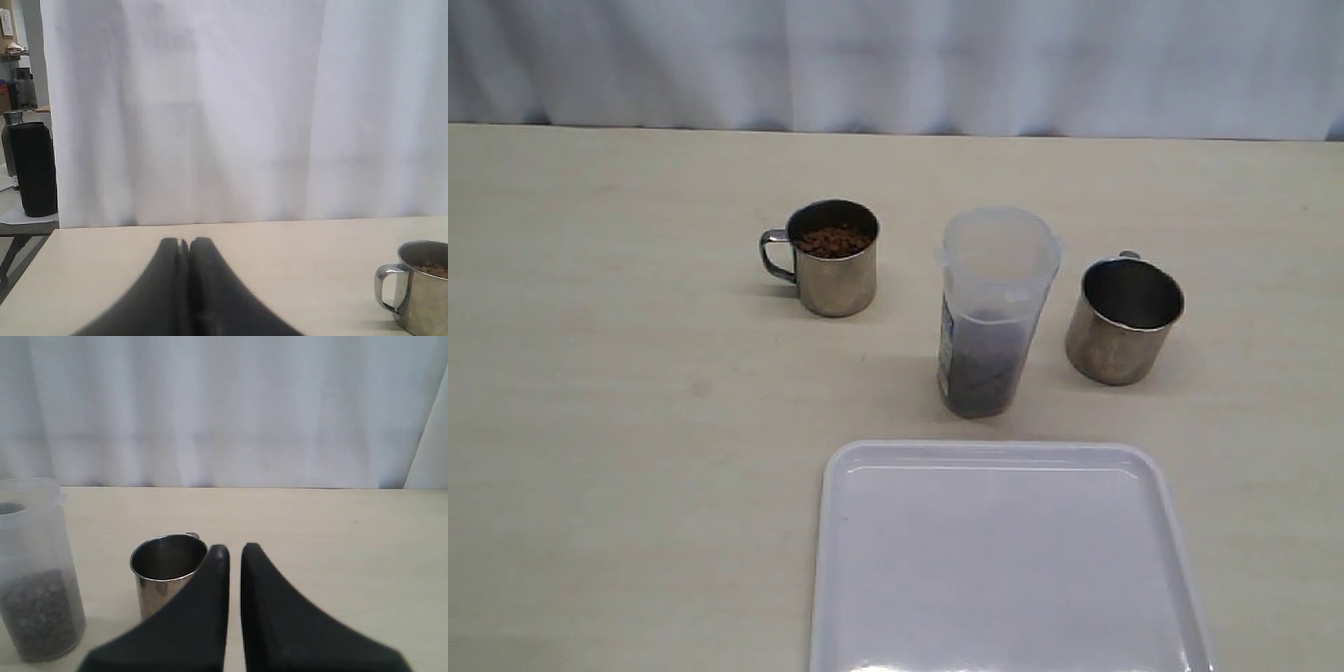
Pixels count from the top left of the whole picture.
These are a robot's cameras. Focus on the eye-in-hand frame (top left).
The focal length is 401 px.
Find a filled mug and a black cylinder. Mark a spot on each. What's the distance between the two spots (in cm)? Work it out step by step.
Filled mug: pixel (425, 291), depth ≈ 40.0 cm
Black cylinder: pixel (34, 168), depth ≈ 78.2 cm
Offset in the image plane ≈ 55.0 cm
Depth offset = 78.2 − 40.0 = 38.2 cm
Total distance = √(offset in the image plane² + depth offset²) = √(55.0² + 38.2²) = 67.0 cm
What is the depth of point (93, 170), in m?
0.696
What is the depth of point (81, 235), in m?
0.691
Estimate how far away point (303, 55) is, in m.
0.632
